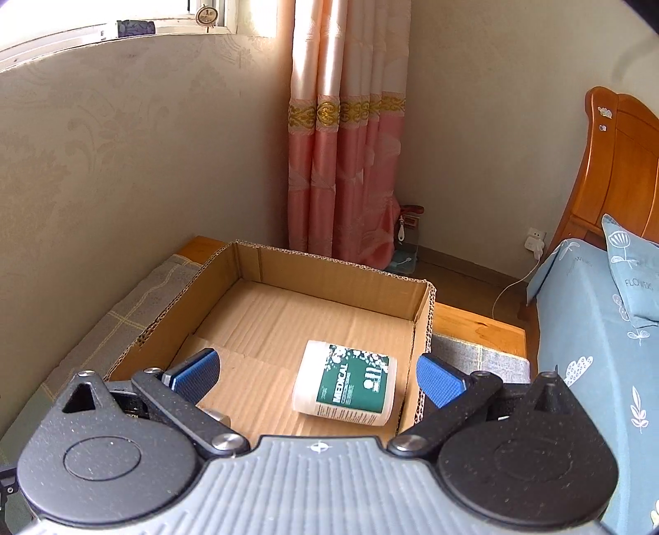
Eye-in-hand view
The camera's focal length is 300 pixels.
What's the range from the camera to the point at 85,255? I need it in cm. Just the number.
32.3

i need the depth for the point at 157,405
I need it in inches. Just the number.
2.6

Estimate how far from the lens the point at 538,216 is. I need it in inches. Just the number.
41.3

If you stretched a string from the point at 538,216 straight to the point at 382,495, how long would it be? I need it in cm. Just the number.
140.6

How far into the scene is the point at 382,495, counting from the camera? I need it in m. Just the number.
0.042

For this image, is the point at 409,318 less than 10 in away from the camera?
No.

